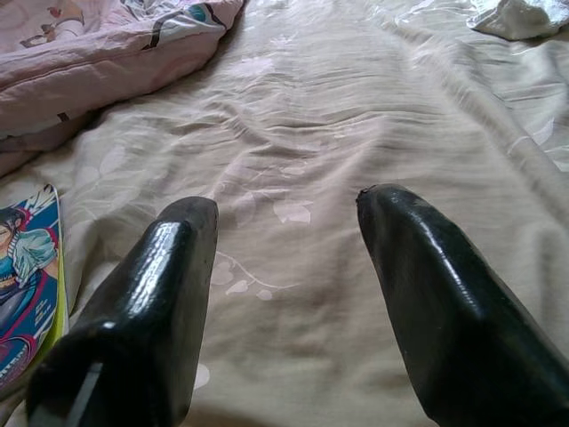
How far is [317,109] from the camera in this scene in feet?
1.311

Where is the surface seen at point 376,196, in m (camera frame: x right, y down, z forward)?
(0.025, -0.003, 0.093)

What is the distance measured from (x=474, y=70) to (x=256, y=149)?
0.273 metres

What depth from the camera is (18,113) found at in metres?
0.395

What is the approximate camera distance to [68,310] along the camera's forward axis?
0.254m

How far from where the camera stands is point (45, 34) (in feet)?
2.438

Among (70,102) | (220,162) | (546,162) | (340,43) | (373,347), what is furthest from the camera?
(340,43)

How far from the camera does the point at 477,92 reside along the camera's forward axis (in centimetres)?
37.4

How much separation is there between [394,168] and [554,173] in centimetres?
12.2

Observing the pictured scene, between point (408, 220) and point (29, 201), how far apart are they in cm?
39.8

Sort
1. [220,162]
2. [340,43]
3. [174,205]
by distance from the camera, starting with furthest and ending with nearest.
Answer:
[340,43] → [220,162] → [174,205]

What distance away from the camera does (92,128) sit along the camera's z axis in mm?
429

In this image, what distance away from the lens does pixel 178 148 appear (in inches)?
15.15

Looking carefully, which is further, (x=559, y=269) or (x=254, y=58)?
(x=254, y=58)

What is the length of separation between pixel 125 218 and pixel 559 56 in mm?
509

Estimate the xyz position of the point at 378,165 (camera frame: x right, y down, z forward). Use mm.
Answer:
(86, -39, 317)

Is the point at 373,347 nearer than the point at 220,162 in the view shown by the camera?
Yes

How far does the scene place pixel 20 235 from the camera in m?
0.320

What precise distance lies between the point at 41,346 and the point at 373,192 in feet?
0.807

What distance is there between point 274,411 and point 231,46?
54.3 centimetres

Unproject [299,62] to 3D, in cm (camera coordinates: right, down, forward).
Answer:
(2.4, -20.4, 49.6)

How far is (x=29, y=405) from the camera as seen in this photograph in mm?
52

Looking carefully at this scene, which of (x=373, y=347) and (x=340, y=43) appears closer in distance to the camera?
(x=373, y=347)
